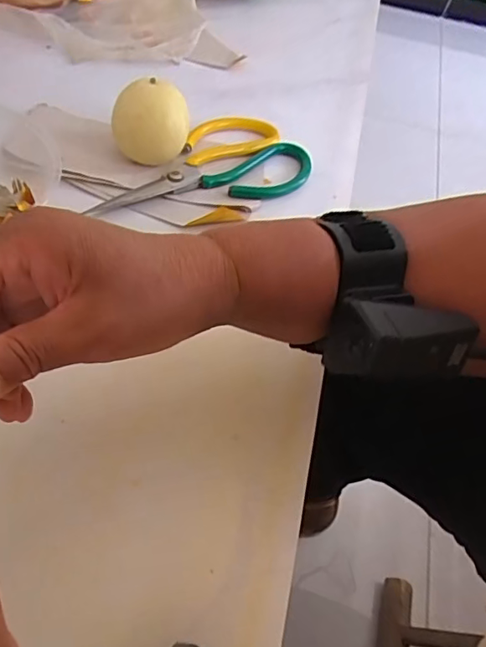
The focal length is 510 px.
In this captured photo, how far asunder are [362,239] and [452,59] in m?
1.327

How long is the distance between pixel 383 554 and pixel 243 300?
605 mm

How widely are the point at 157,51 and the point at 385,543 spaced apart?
660mm

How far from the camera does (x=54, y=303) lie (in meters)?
0.197

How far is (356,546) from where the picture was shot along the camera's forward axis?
2.345 ft

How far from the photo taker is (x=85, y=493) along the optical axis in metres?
0.252

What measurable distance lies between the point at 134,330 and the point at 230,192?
0.258 m

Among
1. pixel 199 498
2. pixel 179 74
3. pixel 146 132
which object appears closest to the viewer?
pixel 199 498

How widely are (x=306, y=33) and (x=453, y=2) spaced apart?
883mm

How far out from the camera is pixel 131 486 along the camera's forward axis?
264mm

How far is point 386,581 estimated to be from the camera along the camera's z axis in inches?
26.71

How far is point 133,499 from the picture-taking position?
25.9 cm

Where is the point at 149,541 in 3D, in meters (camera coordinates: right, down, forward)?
(-0.049, 0.113, 0.246)

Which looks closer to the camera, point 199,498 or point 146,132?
point 199,498

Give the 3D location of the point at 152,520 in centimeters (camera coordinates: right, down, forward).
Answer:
(-4.9, 10.5, 25.4)

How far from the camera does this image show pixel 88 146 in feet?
1.421

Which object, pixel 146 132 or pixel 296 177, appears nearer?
pixel 146 132

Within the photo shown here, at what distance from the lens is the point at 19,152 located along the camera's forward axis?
15.70 inches

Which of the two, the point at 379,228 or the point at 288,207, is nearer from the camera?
the point at 379,228

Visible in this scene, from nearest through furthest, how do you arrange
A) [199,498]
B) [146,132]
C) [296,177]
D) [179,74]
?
1. [199,498]
2. [146,132]
3. [296,177]
4. [179,74]

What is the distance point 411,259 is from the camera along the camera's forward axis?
27.3 cm

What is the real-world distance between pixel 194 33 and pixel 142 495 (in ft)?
1.525

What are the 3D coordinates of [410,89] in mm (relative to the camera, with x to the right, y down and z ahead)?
(367, -536, 1381)
